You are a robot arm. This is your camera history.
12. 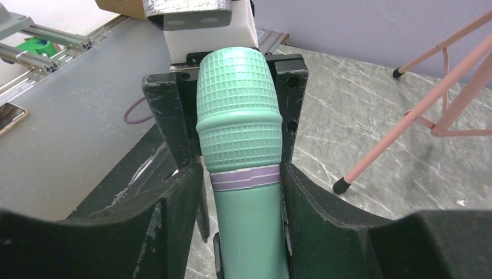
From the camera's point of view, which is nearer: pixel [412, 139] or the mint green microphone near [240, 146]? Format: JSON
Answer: {"estimate": "mint green microphone near [240, 146]"}
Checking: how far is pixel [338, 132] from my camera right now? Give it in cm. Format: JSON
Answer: {"estimate_cm": 48.9}
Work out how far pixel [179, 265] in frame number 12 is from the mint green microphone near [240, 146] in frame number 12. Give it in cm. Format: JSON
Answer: {"estimate_cm": 6.0}
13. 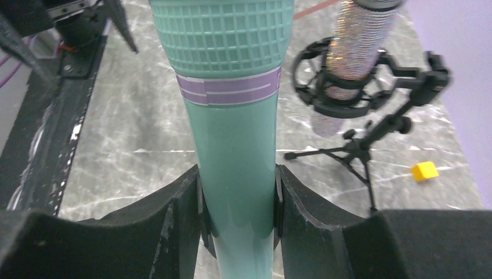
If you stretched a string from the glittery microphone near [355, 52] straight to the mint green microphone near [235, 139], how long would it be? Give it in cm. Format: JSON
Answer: {"estimate_cm": 15.4}
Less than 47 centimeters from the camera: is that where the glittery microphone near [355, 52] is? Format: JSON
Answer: {"estimate": true}
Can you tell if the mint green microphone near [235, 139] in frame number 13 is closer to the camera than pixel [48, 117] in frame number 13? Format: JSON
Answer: {"estimate": true}
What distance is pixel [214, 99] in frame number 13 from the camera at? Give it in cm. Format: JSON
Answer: {"estimate_cm": 8.0}
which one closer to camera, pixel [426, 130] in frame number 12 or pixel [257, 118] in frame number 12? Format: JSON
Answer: {"estimate": "pixel [257, 118] in frame number 12"}
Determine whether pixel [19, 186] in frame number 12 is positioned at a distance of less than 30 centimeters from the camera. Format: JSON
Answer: {"estimate": false}
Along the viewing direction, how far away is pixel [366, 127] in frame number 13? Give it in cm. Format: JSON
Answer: {"estimate_cm": 47.4}
